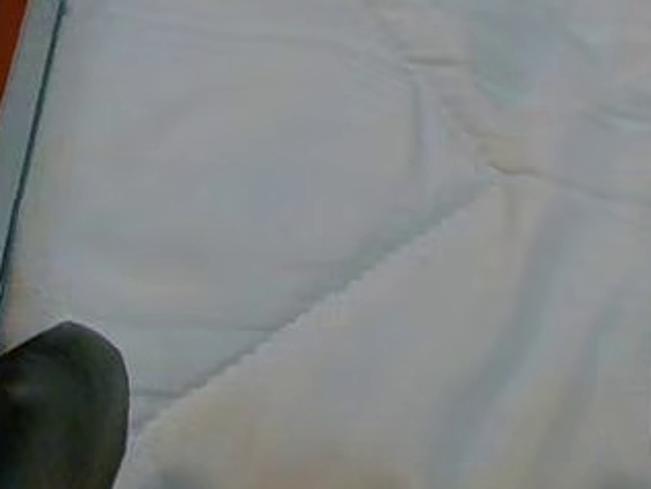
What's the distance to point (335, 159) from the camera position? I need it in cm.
16.5 cm
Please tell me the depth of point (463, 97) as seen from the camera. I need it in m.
0.173 m
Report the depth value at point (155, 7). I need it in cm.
18.2 cm
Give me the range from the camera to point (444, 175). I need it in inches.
6.5 in
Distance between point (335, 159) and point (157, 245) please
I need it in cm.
3.8 cm
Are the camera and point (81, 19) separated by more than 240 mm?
no
